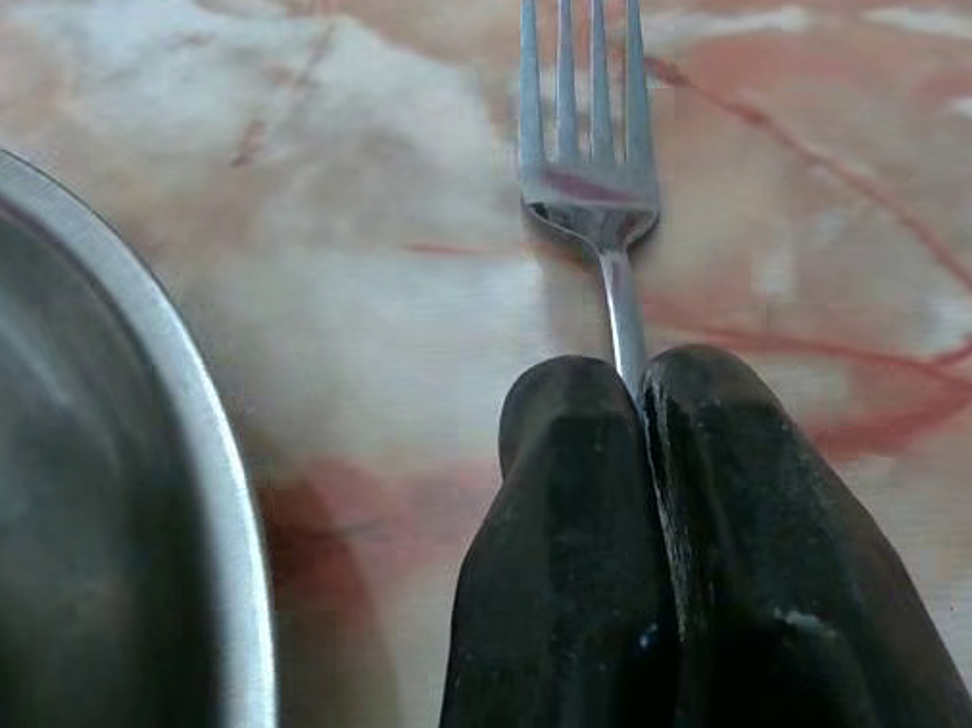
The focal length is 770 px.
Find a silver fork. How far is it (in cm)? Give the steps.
Location: (594, 198)
Endpoints: (522, 188), (656, 174)
Size in pixels = √((656 - 522)² + (188 - 174)²) = 135 px
Physical size ≈ 2.5 cm
Distance = focal length · physical size / size in pixels = 770 · 2.5 / 135 = 14.3 cm
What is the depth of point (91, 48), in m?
0.165
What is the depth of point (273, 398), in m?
0.114
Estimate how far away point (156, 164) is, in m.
0.146
